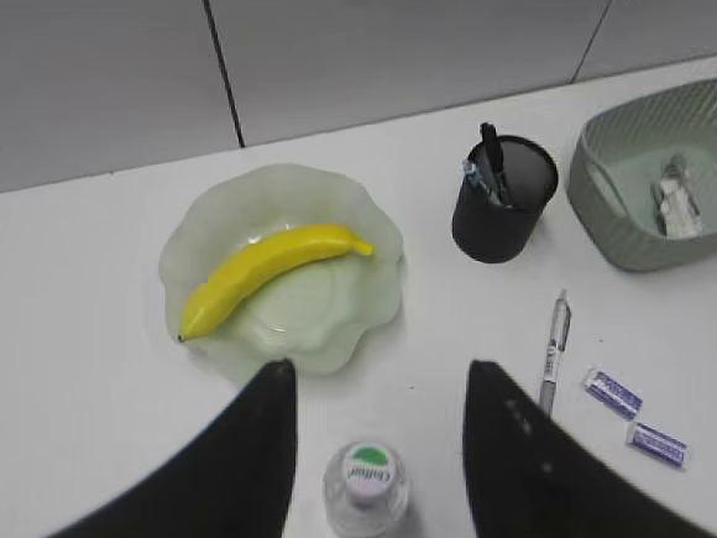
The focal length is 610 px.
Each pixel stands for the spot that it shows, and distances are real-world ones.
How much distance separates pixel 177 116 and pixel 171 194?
0.081 metres

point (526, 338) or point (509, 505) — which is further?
point (526, 338)

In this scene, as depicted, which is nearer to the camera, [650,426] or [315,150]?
[650,426]

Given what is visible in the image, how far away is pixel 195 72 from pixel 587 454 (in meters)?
0.520

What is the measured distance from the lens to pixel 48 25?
0.454m

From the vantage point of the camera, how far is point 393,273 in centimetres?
54.3

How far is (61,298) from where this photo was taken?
0.571 meters

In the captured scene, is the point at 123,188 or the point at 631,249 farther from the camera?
the point at 123,188

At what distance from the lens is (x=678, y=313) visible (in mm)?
563

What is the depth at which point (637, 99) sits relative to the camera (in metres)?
0.545

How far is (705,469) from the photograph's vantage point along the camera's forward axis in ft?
1.674

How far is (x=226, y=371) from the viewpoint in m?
0.518

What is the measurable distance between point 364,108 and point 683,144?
0.335 metres

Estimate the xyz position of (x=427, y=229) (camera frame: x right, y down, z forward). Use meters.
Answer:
(0.068, -0.039, 0.599)

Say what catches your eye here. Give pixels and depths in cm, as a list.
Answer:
- waste paper (675, 202): 58.7 cm

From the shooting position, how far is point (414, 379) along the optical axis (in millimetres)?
540

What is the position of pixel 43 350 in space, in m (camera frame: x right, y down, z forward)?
(-0.279, 0.072, 0.552)

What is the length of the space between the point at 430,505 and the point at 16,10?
48.8cm
